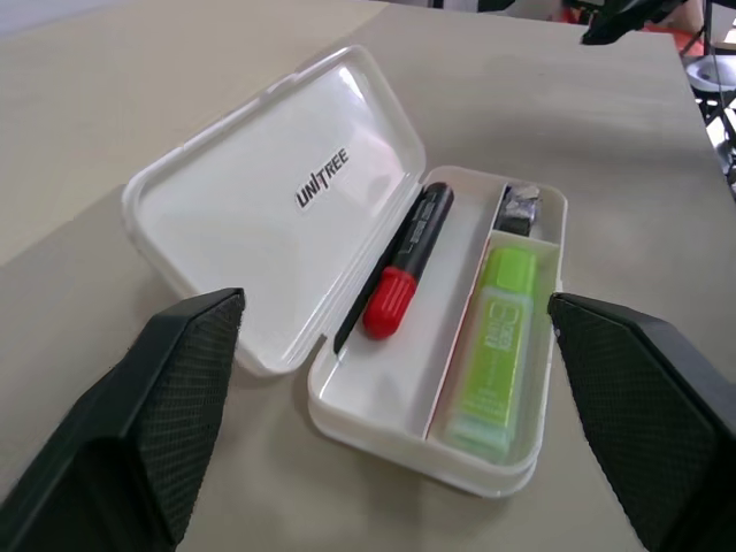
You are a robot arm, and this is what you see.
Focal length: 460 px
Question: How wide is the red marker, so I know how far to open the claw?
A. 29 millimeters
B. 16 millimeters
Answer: B

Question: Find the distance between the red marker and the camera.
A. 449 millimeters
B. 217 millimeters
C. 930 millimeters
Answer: B

